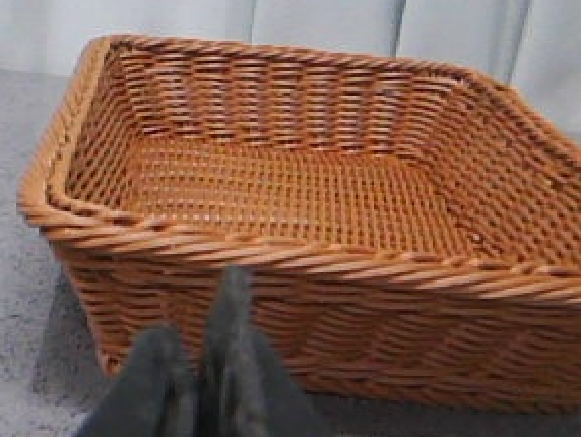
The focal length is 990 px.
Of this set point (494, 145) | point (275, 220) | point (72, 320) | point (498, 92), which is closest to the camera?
point (72, 320)

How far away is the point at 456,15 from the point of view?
78.2 centimetres

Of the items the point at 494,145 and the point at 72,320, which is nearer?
the point at 72,320

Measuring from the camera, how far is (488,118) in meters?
0.555

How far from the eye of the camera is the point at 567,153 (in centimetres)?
46.9

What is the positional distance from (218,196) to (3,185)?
114mm

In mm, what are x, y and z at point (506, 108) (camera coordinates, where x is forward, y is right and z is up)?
(545, 116, 59)

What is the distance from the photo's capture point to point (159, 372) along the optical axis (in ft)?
0.346

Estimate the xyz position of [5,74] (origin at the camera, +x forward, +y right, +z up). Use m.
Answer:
(0.758, -0.222, 0.112)

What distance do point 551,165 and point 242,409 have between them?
1.312 ft

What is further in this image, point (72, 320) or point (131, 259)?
point (72, 320)

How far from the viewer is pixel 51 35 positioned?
0.763m

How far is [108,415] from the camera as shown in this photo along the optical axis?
9.6 centimetres

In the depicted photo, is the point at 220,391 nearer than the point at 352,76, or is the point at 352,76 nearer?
the point at 220,391

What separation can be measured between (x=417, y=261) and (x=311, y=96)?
0.312 metres

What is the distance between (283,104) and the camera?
1.989 ft

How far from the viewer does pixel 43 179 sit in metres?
0.325

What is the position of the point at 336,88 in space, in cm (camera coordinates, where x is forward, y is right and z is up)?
(61.0, 2.8, 8.0)

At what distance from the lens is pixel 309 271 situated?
29.7 cm

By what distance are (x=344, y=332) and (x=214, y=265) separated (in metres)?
0.057

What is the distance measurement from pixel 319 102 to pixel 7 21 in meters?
0.291

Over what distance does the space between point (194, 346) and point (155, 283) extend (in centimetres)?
3.5

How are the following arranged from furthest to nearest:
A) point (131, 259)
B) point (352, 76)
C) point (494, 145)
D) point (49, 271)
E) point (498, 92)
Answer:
1. point (352, 76)
2. point (498, 92)
3. point (494, 145)
4. point (49, 271)
5. point (131, 259)
